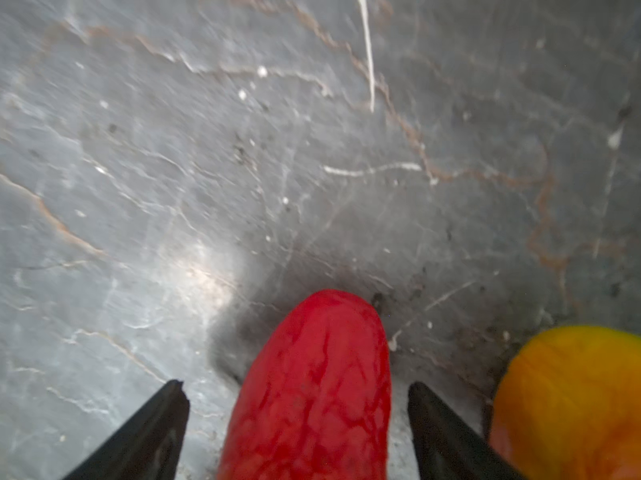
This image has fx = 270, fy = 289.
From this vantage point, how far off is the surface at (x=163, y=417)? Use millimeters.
74mm

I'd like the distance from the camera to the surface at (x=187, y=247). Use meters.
0.100m

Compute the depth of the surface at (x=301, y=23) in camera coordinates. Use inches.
3.4in

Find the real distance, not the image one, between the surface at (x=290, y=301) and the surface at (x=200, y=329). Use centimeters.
3.9cm

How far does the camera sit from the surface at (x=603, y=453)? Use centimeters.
7.2cm

